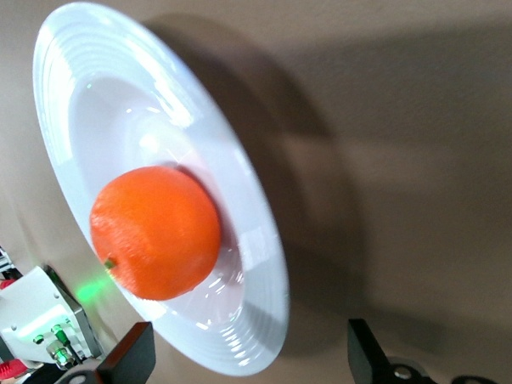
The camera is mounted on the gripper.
If I flick the orange at (x=155, y=228) sideways toward whichever left-or-right border of the image is farthest, does it go left or right?
right
From the point of view of a person staring straight into this camera, is the plate at (x=121, y=106) toward their right or left?
right
